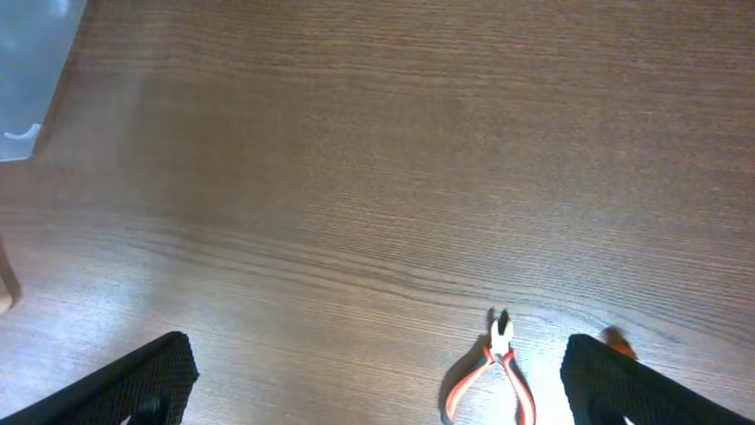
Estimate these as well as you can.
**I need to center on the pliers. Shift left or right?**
right

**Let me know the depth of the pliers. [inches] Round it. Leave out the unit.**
12

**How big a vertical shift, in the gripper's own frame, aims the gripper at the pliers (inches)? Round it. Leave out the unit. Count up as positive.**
-7

